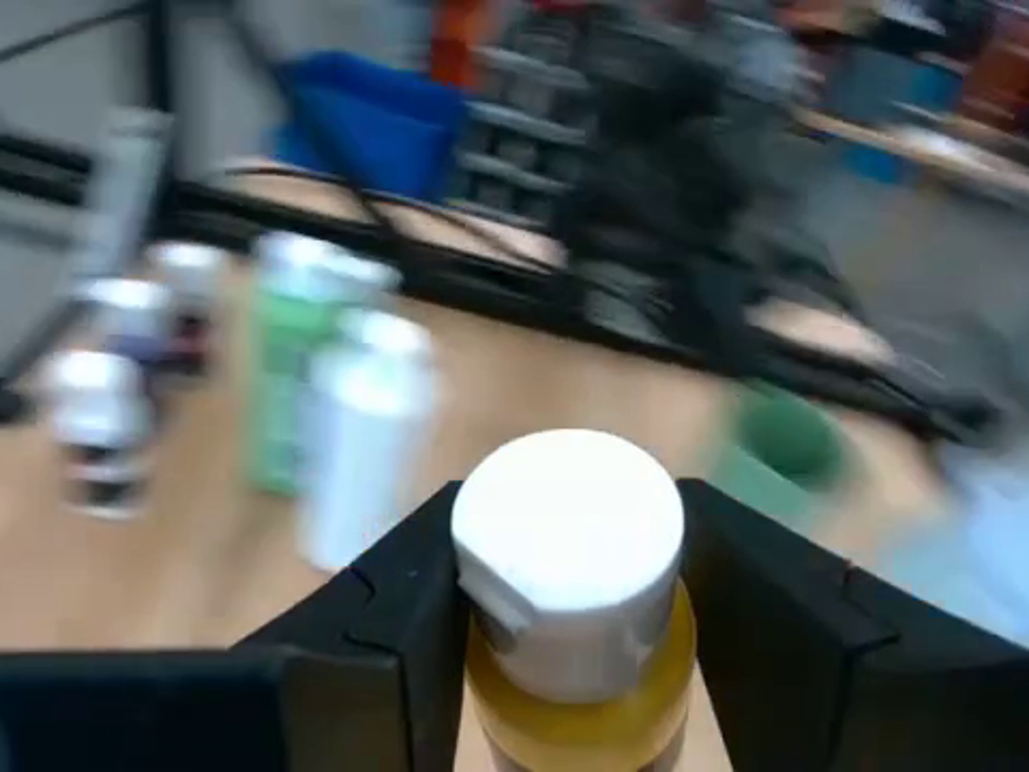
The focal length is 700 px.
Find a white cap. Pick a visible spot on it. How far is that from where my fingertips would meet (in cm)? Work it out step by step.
Where the fingertips would meet: pixel (569, 509), depth: about 10.9 cm
White cap: pixel (569, 515), depth: about 8.2 cm
Forward = object depth - fingertip depth = 8.2 - 10.9 = -2.7 cm
Right of the fingertips: about -0.3 cm
Down from the fingertips: about -0.4 cm
Total distance = sqrt(forward^2 + right^2 + down^2) = sqrt((-2.7)^2 + (-0.3)^2 + (-0.4)^2) = 2.7 cm
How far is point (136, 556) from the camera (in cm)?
37.2
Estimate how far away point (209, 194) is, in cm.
61.1
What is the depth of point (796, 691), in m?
0.068
